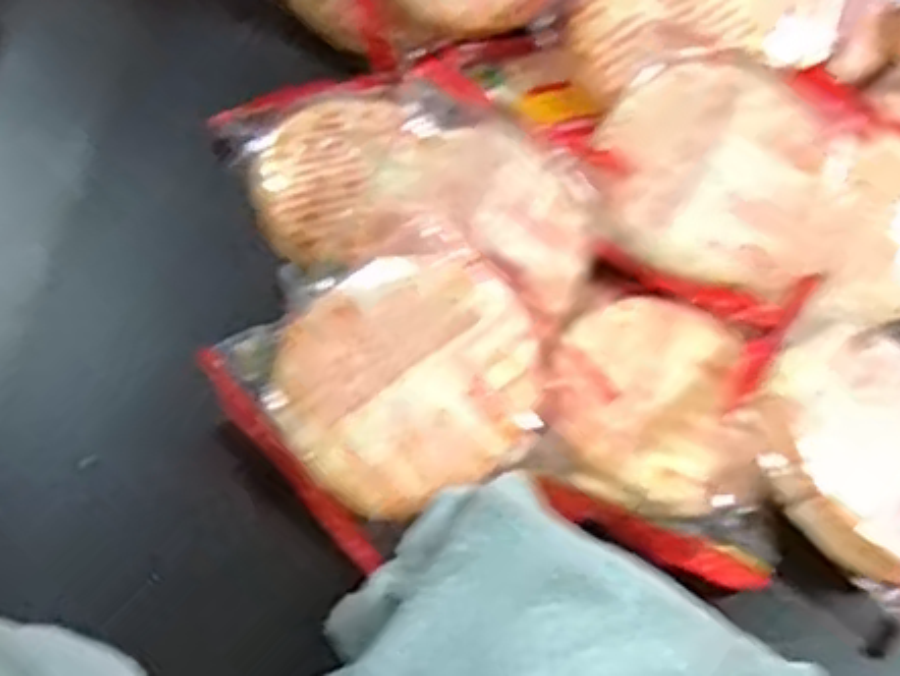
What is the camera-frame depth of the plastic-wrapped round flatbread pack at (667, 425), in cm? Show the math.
Opposite edges: (657, 296), (657, 564)
Actual size across the view ≈ 8.8 cm
Size in the image = 564 - 296 = 268 px
Focal length ≈ 1150 px
Distance = focal length · actual size / size in the image = 1150 · 8.8 / 268 = 37.8 cm
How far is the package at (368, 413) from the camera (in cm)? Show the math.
Opposite edges: (277, 469), (502, 279)
Actual size across the view ≈ 9.3 cm
Size in the image = √((502 - 277)² + (469 - 279)²) = 294 px
Distance = focal length · actual size / size in the image = 1150 · 9.3 / 294 = 36.4 cm
